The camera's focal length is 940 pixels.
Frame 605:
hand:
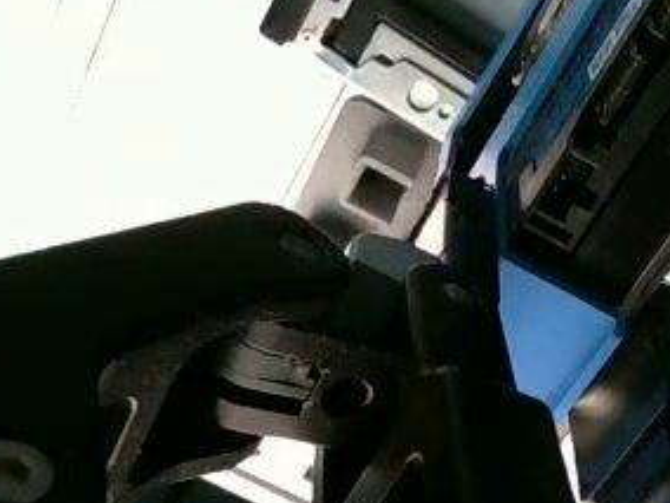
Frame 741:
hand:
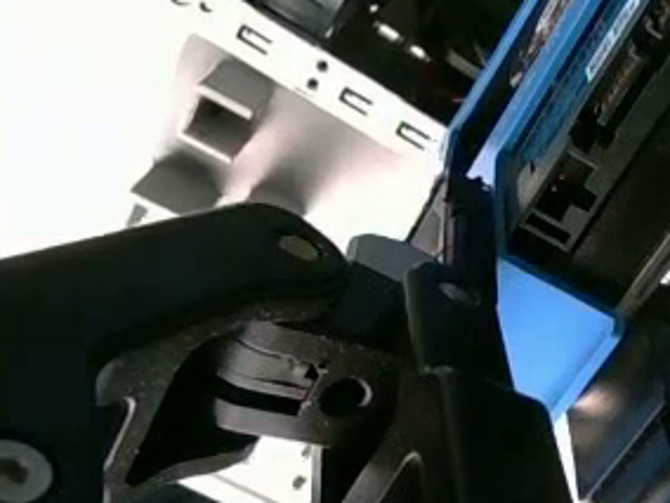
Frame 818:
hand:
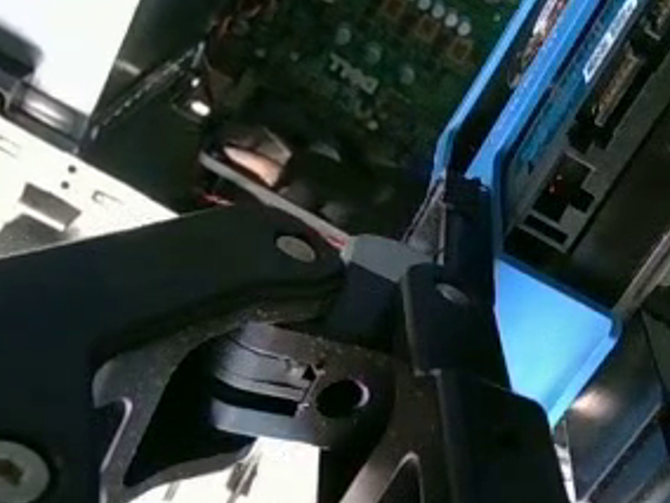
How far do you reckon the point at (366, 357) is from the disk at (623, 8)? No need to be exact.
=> around 7 cm
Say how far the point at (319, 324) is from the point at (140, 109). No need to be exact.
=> around 32 cm
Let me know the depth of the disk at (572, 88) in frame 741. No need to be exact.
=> around 14 cm
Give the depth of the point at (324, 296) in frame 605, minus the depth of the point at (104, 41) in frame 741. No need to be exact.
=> -41 cm
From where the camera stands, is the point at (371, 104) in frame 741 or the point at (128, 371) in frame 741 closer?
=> the point at (128, 371) in frame 741
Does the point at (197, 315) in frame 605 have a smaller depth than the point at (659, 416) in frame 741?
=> yes
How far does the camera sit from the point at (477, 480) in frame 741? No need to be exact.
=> around 8 cm
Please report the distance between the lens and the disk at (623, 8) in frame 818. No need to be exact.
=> around 14 cm
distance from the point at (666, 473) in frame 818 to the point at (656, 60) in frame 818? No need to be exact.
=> around 6 cm
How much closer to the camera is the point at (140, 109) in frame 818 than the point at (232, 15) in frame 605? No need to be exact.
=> 8 cm
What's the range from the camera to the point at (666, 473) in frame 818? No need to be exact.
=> around 11 cm
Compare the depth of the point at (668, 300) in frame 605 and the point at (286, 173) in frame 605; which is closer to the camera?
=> the point at (668, 300) in frame 605
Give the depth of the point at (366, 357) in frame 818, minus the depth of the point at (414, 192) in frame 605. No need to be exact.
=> -40 cm
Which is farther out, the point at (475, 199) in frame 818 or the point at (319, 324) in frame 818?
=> the point at (475, 199) in frame 818
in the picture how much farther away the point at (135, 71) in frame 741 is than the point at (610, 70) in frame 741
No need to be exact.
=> around 38 cm
